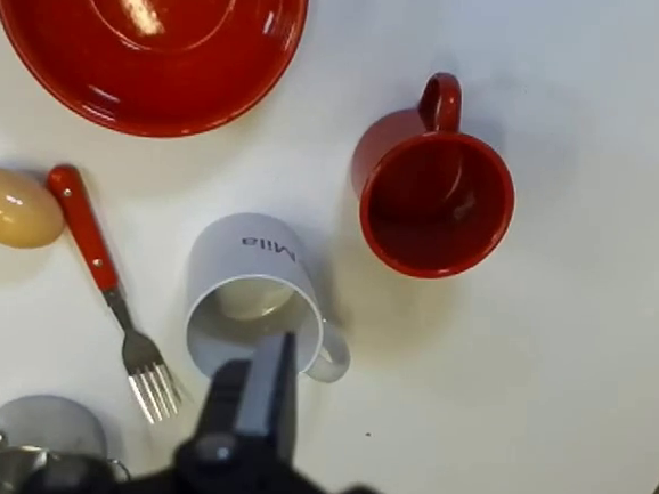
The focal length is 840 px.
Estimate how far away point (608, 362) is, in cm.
64.4
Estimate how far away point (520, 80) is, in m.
0.539
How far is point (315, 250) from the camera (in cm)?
57.0
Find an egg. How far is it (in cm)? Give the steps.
Position in the image: (13, 205)
Edge pixels: (0, 243), (23, 172)
Size in pixels = √((23 − 0)² + (243 − 172)²) = 75 px
Actual size ≈ 4.4 cm
Distance from the camera = focal length × actual size ÷ size in pixels = 840 × 4.4 ÷ 75 = 49.3 cm
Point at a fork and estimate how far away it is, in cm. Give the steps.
Position in the image: (88, 243)
Edge pixels: (62, 164), (166, 417)
Size in pixels = √((166 − 62)² + (417 − 164)²) = 274 px
Actual size ≈ 19.1 cm
Distance from the camera = focal length × actual size ÷ size in pixels = 840 × 19.1 ÷ 274 = 58.6 cm
